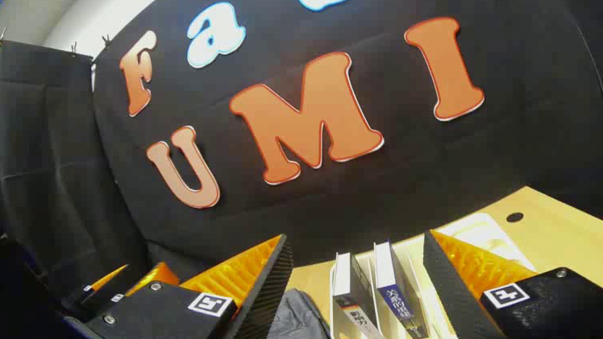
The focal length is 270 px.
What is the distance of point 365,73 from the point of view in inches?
25.16

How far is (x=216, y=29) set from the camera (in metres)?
0.67

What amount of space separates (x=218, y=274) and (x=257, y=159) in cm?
68.4

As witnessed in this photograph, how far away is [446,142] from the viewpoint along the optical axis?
0.66 m

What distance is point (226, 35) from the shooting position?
0.68 metres

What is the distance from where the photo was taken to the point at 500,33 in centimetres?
49.7

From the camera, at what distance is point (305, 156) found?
0.75 metres

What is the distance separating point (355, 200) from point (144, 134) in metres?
0.79

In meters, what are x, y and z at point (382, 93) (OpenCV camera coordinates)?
(0.218, -0.234, 0.649)

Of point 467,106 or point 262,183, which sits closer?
point 467,106

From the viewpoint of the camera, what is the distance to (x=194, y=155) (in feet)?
2.64

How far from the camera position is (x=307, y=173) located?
2.538 ft

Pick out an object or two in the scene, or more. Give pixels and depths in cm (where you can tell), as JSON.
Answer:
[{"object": "schoolbag", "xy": [297, 336]}, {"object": "rack", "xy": [474, 236], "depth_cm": 43.5}, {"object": "table", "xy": [579, 244]}]

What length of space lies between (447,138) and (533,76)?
0.39m

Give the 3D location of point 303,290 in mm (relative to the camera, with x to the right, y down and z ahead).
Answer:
(-11, 442, 750)

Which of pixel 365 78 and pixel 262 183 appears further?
pixel 262 183

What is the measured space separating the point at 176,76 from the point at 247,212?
565 millimetres
